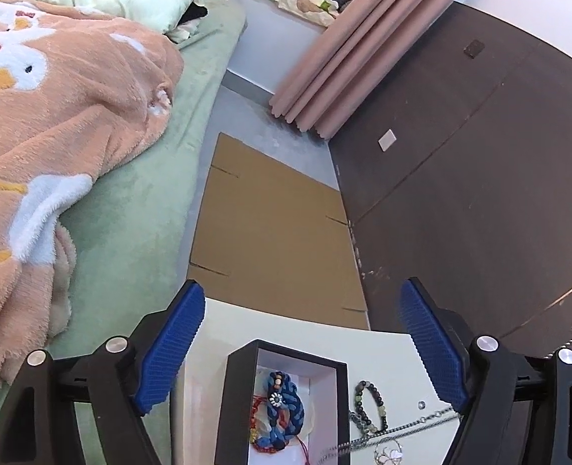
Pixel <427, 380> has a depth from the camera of 0.430m.
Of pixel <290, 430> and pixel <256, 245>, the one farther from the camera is pixel <256, 245>.
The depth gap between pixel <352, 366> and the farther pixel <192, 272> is 0.472m.
